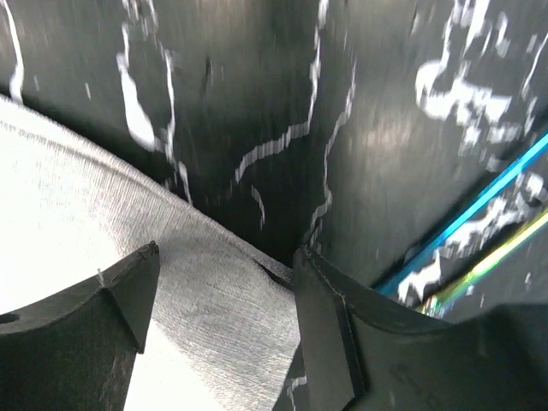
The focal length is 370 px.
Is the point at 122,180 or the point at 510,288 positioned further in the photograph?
the point at 510,288

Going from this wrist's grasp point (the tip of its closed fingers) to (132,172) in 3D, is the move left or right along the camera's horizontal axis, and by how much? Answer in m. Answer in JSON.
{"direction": "left", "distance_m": 0.033}

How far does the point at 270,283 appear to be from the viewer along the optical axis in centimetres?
15.8

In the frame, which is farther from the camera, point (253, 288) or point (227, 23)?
point (253, 288)

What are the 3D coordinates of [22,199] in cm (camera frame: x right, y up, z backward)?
(-10.2, 0.3, -14.1)

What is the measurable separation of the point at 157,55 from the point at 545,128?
0.128 m

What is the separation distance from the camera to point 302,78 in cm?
12.1

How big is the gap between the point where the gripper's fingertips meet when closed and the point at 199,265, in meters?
0.014

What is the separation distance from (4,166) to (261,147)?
100 millimetres

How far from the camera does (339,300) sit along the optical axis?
0.088m

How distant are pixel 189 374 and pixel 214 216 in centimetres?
9.1

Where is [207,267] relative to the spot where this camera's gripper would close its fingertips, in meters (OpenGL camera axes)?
(-0.008, -0.007, -0.007)

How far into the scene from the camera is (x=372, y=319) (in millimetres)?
73

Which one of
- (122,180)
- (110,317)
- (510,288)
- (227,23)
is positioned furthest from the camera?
(510,288)

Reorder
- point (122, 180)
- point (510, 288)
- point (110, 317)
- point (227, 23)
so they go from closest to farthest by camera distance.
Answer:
1. point (110, 317)
2. point (227, 23)
3. point (122, 180)
4. point (510, 288)

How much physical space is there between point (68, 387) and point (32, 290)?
11.9 cm

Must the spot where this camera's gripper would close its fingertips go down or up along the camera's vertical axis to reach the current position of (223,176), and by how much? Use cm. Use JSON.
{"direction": "up", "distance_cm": 3.0}

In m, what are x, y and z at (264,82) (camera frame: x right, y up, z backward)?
(-0.004, 0.040, -0.122)

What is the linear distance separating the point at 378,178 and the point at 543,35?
0.061 meters

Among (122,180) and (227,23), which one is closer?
(227,23)

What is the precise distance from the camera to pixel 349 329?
75 millimetres

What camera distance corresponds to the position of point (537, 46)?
116 mm

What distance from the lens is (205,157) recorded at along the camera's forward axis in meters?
0.134

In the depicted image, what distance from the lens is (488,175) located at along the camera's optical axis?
0.135 meters

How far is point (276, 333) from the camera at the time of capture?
170mm

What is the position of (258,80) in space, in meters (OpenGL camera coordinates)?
(-0.005, 0.041, -0.122)
